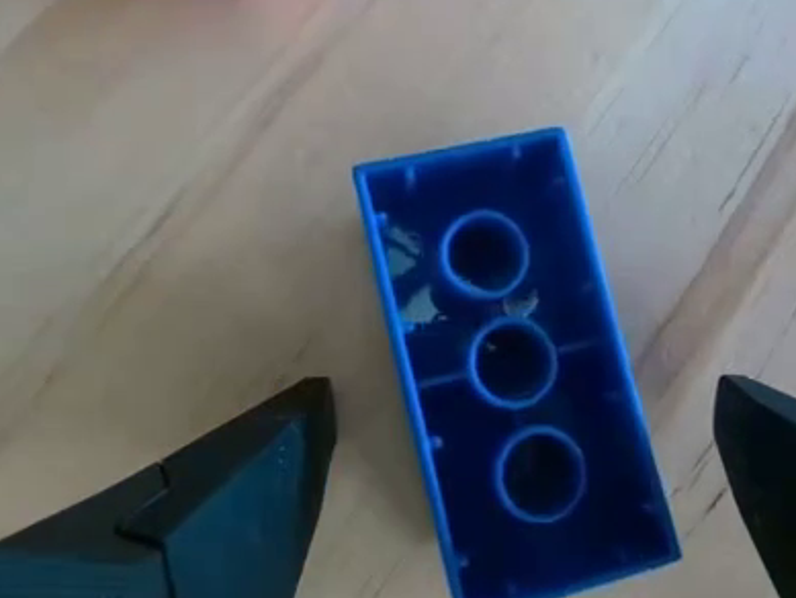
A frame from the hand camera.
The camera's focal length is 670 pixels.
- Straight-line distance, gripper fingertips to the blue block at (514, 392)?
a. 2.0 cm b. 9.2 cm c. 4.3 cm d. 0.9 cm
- a
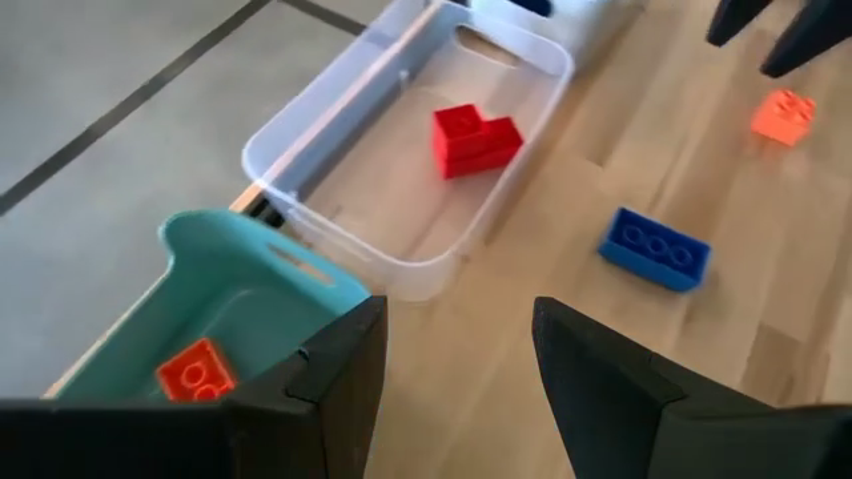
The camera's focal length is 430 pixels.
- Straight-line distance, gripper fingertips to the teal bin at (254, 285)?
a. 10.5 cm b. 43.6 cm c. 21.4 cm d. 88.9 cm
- c
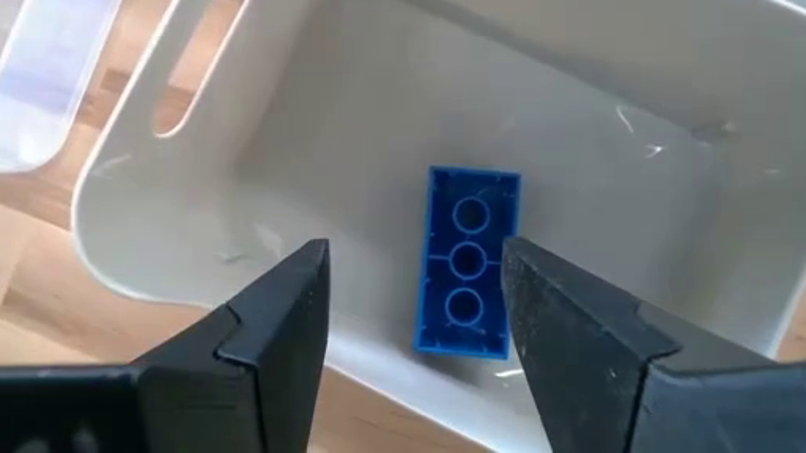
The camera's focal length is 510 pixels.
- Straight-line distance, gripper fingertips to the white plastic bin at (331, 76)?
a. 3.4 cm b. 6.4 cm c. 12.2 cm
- c
